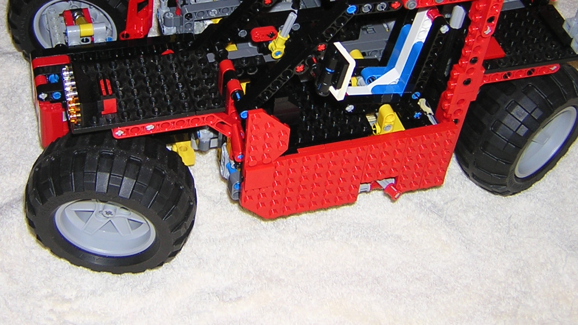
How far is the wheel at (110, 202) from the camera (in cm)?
51.0
